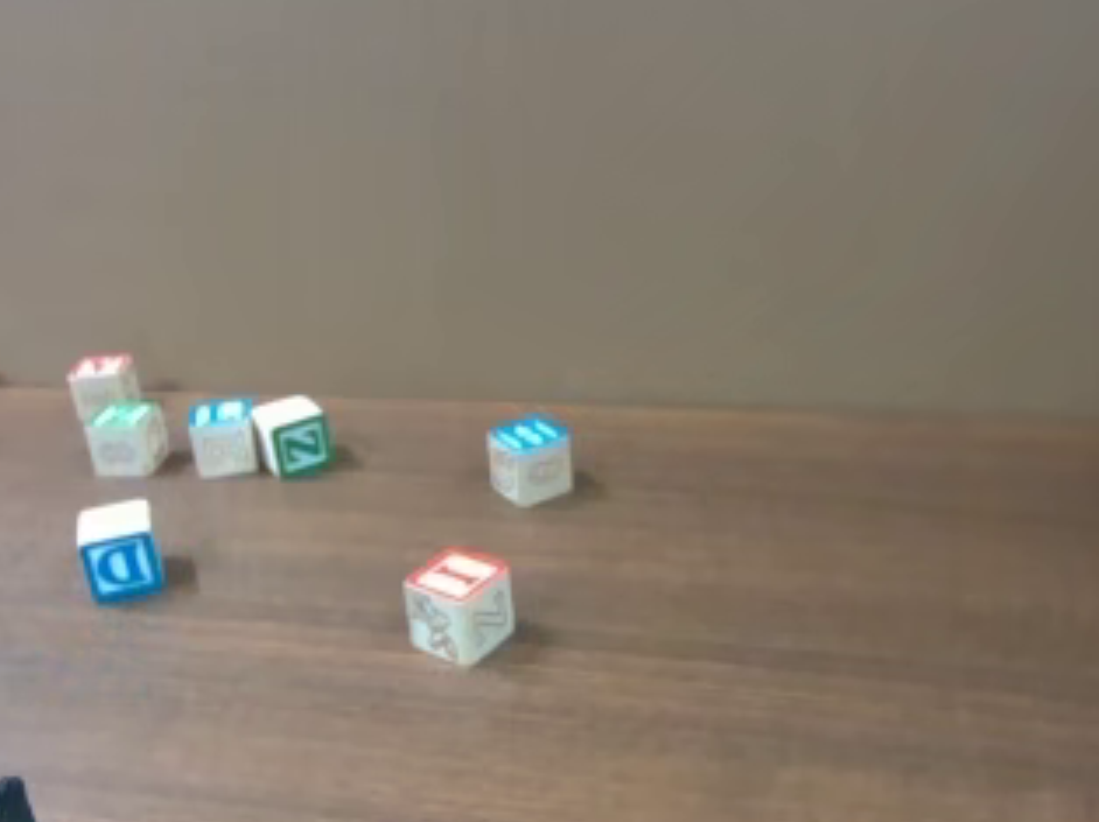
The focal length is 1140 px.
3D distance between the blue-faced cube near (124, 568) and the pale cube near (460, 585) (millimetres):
160
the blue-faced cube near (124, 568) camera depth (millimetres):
483
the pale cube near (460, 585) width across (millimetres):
40
